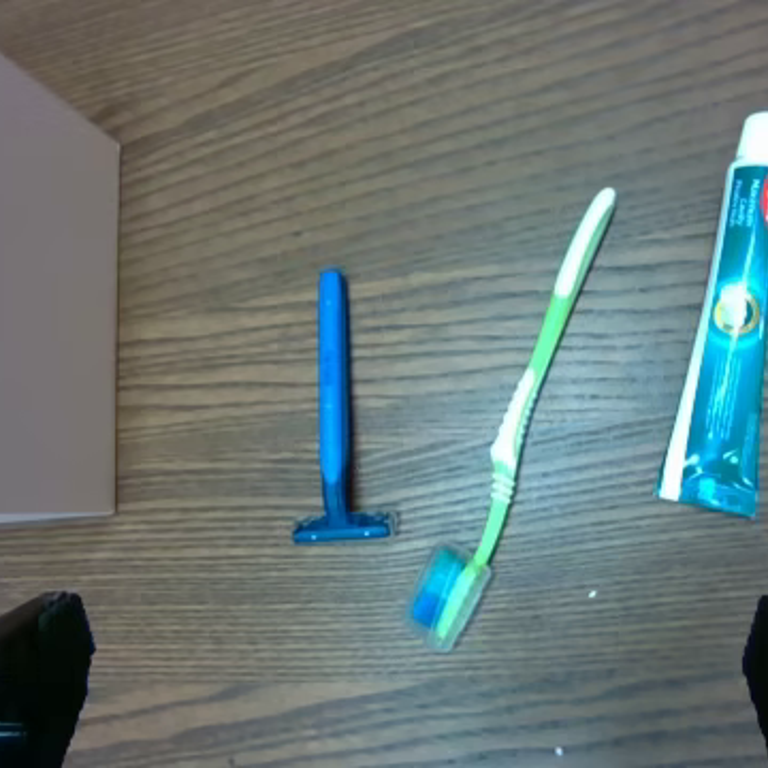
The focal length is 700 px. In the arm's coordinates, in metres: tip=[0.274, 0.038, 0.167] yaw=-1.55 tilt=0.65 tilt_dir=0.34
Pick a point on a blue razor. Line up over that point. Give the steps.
Blue razor: at (344, 525)
Going straight down, the gripper lands at: (514, 554)
Offset right in the picture ≈ -0.066 m
Offset up in the picture ≈ 0.009 m
Picture right, in the arm's axes = (cos(yaw), sin(yaw)) = (cos(-1.55), sin(-1.55)) = (0.021, -1.000)
Picture up, in the arm's axes = (-sin(yaw), cos(yaw)) = (1.000, 0.021)
Move = offset right × picture right + offset up × picture up = -0.066 × (0.021, -1.000) + 0.009 × (1.000, 0.021) = (0.008, 0.066) m
Goal = tip + move = (0.274, 0.038) + (0.008, 0.066) = (0.282, 0.104) m
Length of the move = √(0.008² + 0.066²) = 0.066 m
Already lined up (within 0.02 m)? 0.066 ≥ 0.02, so no
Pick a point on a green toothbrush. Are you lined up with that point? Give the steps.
Green toothbrush: at (453, 583)
Going straight down, the gripper lands at: (514, 554)
Offset right in the picture ≈ -0.022 m
Offset up in the picture ≈ -0.011 m
Picture right, in the arm's axes = (cos(yaw), sin(yaw)) = (cos(-1.55), sin(-1.55)) = (0.021, -1.000)
Picture up, in the arm's axes = (-sin(yaw), cos(yaw)) = (1.000, 0.021)
Move = offset right × picture right + offset up × picture up = -0.022 × (0.021, -1.000) + (-0.011) × (1.000, 0.021) = (-0.011, 0.022) m
Goal = tip + move = (0.274, 0.038) + (-0.011, 0.022) = (0.263, 0.060) m
Length of the move = √((-0.011)² + 0.022²) = 0.025 m
Lined up (within 0.02 m)? 0.025 ≥ 0.02, so no
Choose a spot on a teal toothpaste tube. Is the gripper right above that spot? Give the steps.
Teal toothpaste tube: at (709, 470)
Going straight down, the gripper lands at: (514, 554)
Offset right in the picture ≈ 0.069 m
Offset up in the picture ≈ 0.031 m
Picture right, in the arm's axes = (cos(yaw), sin(yaw)) = (cos(-1.55), sin(-1.55)) = (0.021, -1.000)
Picture up, in the arm's axes = (-sin(yaw), cos(yaw)) = (1.000, 0.021)
Move = offset right × picture right + offset up × picture up = 0.069 × (0.021, -1.000) + 0.031 × (1.000, 0.021) = (0.032, -0.068) m
Goal = tip + move = (0.274, 0.038) + (0.032, -0.068) = (0.306, -0.030) m
Length of the move = √(0.032² + (-0.068)²) = 0.075 m
Lined up (within 0.02 m)? 0.075 ≥ 0.02, so no
